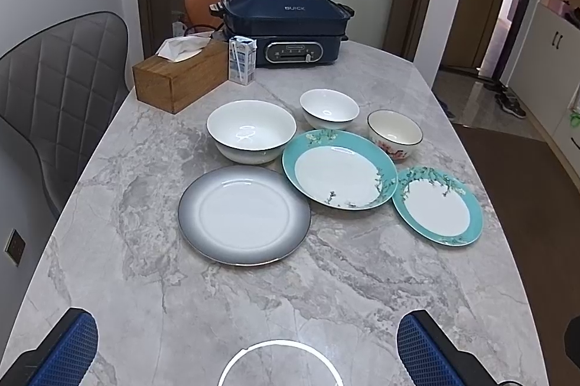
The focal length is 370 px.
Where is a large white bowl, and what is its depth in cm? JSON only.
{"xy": [250, 130], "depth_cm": 71.3}
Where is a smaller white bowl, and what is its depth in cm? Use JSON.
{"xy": [328, 109], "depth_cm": 72.7}
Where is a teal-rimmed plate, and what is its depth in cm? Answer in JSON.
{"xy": [335, 168], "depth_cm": 65.7}
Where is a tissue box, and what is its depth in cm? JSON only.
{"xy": [168, 85], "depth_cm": 69.6}
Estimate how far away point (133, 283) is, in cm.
48.1
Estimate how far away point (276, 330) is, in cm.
45.0
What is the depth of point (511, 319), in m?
0.46
